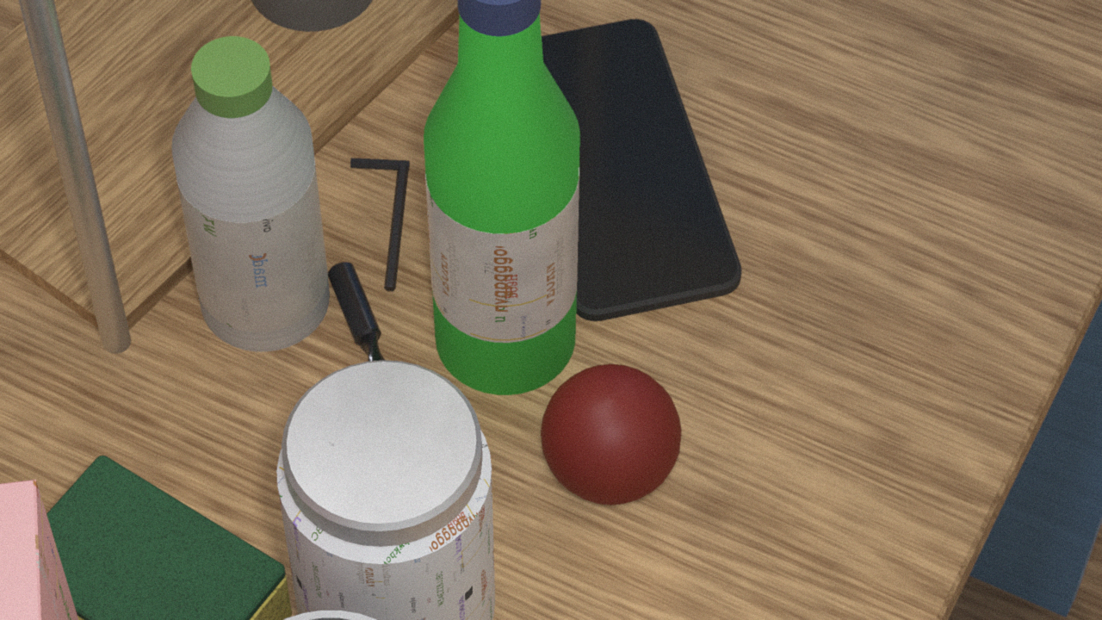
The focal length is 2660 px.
The straight-line distance between the jar at x=388, y=497 and the hex key at x=397, y=210 is 25.0 centimetres.
In this image, the depth of the bottle at x=503, y=206 is roughly 100.8 centimetres.
From the phone at x=638, y=177 to the bottle at x=503, y=206 it is 17.5 centimetres.
The vector from the surface at x=167, y=260 to the surface at x=710, y=205 has a length of 23.7 centimetres.
Relative to the camera, the jar at x=388, y=497 sits at a depth of 94.2 centimetres.
Relative to the camera, the hex key at x=397, y=210 sits at a depth of 116.6 centimetres.
